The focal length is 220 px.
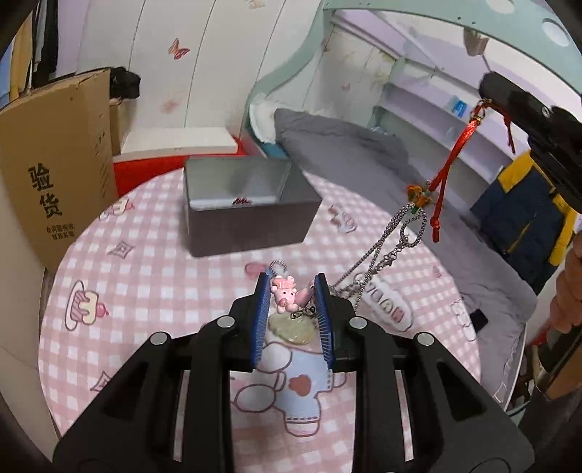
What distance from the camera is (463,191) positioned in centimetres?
123.3

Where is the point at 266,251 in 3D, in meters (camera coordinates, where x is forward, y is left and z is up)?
(0.258, 0.030, -0.032)

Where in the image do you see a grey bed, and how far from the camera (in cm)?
(349, 153), 117.1 cm

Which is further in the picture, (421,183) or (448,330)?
(421,183)

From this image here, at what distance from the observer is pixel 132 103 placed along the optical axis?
899 millimetres

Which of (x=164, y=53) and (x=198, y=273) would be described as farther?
(x=164, y=53)

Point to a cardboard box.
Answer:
(54, 171)

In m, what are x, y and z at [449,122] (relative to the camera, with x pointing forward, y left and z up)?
(1.201, -1.122, 0.727)

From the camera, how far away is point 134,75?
0.691 meters

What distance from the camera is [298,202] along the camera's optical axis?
0.232m

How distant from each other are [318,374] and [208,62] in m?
1.408

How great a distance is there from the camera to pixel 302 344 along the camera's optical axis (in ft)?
0.606

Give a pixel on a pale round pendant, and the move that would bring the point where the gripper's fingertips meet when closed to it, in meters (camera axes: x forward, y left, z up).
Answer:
(293, 328), offset (0.063, -0.001, -0.062)

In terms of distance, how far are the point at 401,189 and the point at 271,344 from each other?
3.529 feet

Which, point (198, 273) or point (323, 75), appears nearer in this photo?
point (198, 273)

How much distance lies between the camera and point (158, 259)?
201 mm

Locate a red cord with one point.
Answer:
[453,156]

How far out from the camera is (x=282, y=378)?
0.155 m

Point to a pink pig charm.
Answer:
(284, 293)

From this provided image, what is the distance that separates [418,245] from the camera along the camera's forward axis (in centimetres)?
36.9

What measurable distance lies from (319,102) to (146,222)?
1.585m

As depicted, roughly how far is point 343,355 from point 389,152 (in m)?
1.639
